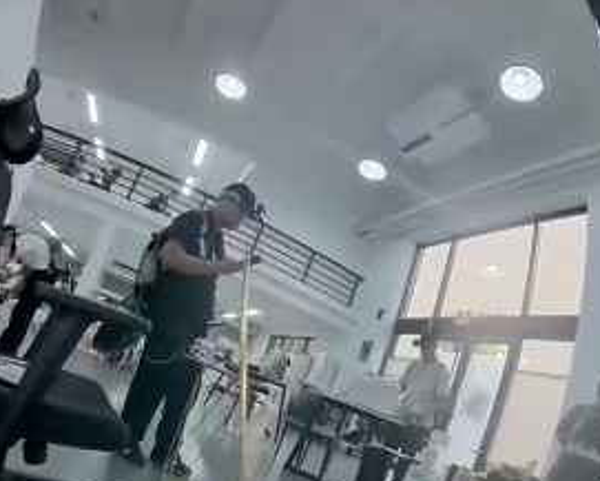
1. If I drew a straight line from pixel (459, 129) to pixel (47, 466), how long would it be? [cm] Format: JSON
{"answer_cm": 615.2}
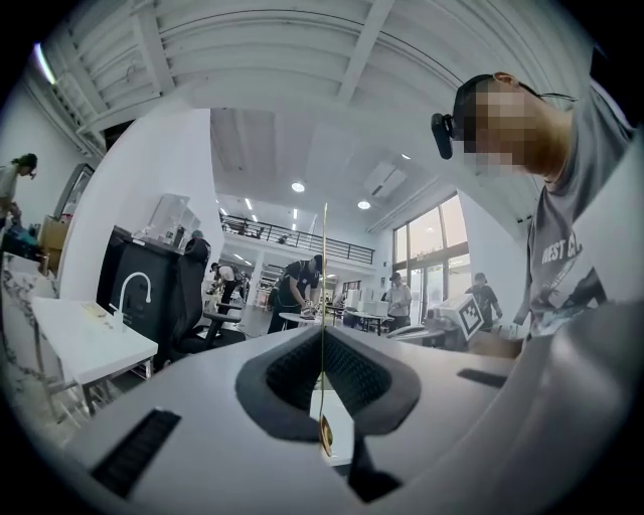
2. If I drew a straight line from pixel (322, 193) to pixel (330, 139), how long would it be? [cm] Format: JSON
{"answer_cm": 227.8}
